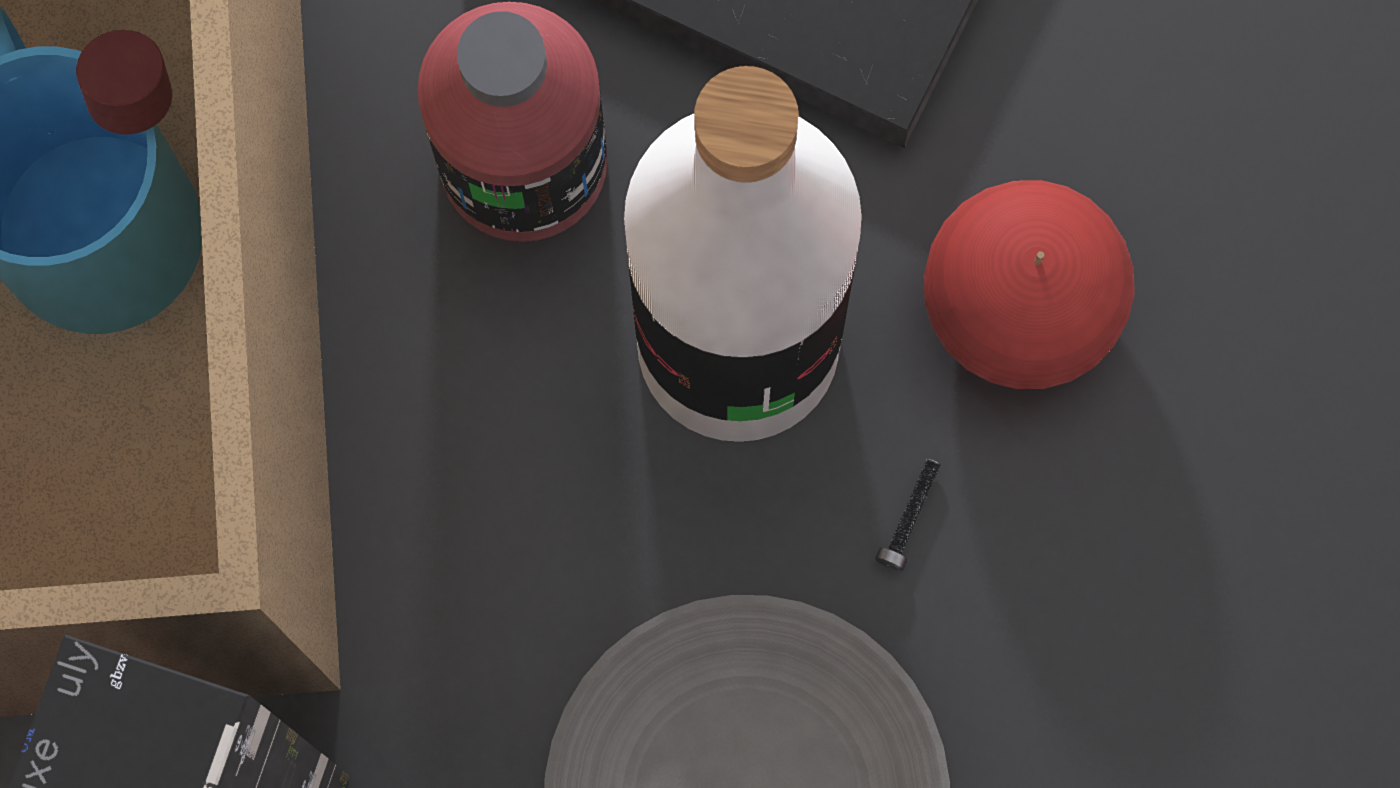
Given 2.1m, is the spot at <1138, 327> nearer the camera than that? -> yes
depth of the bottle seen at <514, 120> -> 1.14m
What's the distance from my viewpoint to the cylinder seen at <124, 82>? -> 1.12m
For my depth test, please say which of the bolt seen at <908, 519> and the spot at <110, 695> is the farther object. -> the bolt seen at <908, 519>
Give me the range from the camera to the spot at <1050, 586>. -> 1.22m
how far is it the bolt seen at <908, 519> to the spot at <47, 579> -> 0.32m
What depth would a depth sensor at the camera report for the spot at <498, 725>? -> 1.21m
